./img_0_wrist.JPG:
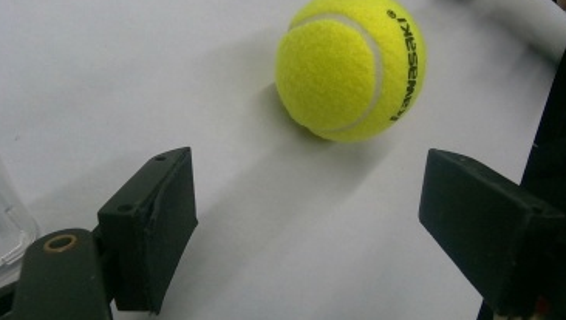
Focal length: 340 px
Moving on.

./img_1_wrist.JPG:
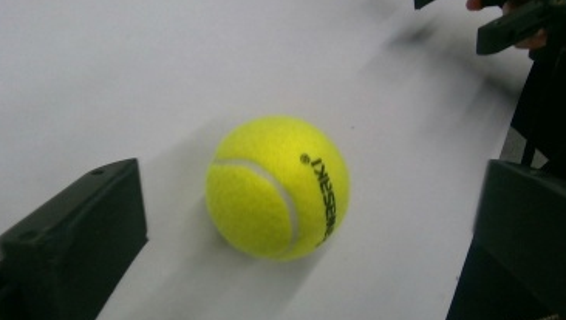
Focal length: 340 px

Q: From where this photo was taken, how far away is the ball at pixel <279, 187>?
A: 12.7 centimetres
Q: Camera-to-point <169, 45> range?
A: 22.1 centimetres
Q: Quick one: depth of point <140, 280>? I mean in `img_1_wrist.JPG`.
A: 14.9 centimetres
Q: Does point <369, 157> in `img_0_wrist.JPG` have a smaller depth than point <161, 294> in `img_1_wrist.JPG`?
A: No
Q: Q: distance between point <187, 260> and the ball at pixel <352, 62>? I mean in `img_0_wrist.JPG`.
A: 9.5 centimetres
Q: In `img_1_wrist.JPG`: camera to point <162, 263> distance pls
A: 15.6 centimetres
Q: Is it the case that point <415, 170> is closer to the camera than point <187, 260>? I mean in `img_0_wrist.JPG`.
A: No
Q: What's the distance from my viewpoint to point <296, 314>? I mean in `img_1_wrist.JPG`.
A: 16.7 centimetres
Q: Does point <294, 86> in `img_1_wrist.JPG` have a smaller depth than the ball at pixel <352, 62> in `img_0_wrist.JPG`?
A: No
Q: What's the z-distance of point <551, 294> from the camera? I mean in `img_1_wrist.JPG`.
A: 7.3 centimetres
